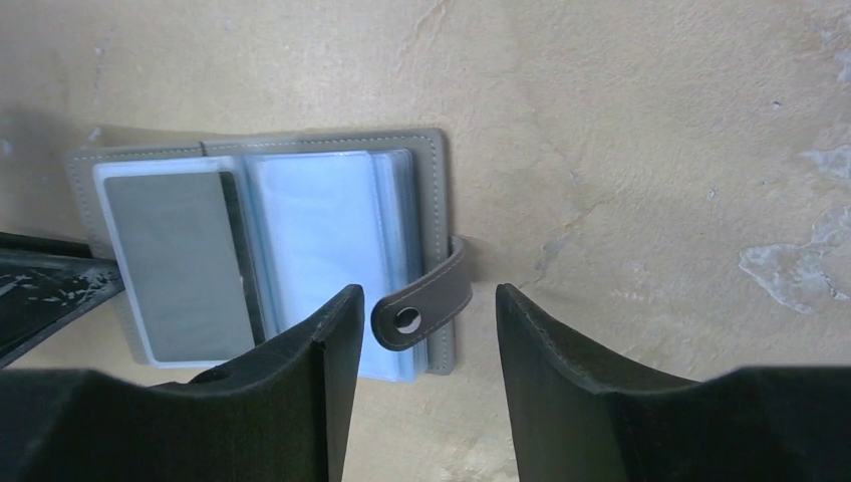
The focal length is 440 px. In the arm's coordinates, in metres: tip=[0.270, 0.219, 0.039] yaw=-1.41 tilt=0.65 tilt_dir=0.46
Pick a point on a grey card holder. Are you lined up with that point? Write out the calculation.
Grey card holder: at (411, 316)
Going straight down, the gripper lands at: (429, 292)
Offset right in the picture: about -0.002 m
Offset up in the picture: about -0.003 m
Picture right, in the arm's axes = (cos(yaw), sin(yaw)) = (cos(-1.41), sin(-1.41)) = (0.160, -0.987)
Picture up, in the arm's axes = (-sin(yaw), cos(yaw)) = (0.987, 0.160)
Move = offset right * picture right + offset up * picture up = -0.002 * (0.160, -0.987) + (-0.003) * (0.987, 0.160) = (-0.003, 0.001) m
New position = tip + move = (0.270, 0.219) + (-0.003, 0.001) = (0.267, 0.220) m
Length of the move = sqrt((-0.003)^2 + 0.001^2) = 0.003 m
Lined up (within 0.02 m)? 0.003 < 0.02, so yes
